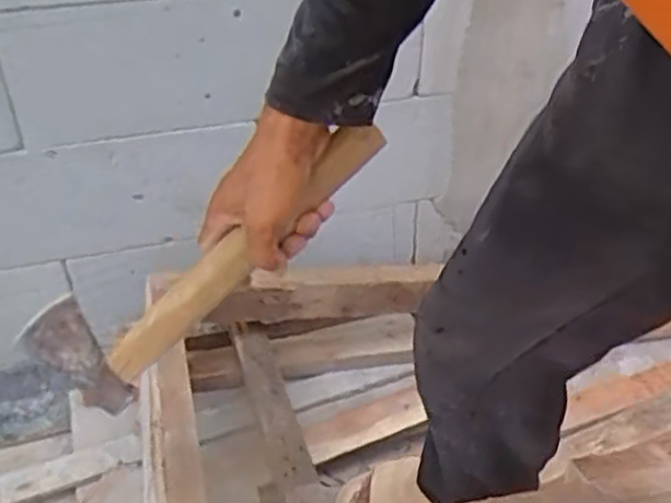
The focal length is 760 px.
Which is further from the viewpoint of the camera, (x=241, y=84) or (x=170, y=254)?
(x=170, y=254)

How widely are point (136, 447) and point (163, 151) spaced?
0.459 metres

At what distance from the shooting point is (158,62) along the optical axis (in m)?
1.041

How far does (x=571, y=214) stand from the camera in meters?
0.552

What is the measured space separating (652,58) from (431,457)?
1.881 feet

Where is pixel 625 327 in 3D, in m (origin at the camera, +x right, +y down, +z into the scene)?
(0.246, 0.064, 0.635)

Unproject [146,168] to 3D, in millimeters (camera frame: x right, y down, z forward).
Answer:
(-291, -127, 1184)

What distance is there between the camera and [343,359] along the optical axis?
4.173ft

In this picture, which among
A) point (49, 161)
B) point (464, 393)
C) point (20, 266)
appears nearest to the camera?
point (464, 393)

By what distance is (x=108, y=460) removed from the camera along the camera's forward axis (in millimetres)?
1162

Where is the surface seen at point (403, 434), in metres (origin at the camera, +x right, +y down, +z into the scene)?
(0.108, 0.292, 1.209)

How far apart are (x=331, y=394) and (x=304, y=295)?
225mm

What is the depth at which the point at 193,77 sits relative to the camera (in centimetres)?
107.1

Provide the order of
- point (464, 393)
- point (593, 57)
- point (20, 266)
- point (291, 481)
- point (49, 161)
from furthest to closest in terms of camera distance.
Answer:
point (20, 266) > point (49, 161) > point (291, 481) > point (464, 393) > point (593, 57)

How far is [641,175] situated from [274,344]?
784 mm

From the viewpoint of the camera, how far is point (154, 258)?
1.281 metres

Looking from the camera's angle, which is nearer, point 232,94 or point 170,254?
point 232,94

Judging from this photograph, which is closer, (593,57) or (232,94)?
(593,57)

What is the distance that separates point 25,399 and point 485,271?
961 millimetres

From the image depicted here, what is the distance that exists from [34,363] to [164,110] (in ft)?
1.790

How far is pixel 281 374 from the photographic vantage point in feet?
3.798

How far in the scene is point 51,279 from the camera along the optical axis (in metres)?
1.228

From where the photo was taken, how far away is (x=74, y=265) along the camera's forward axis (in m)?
1.228
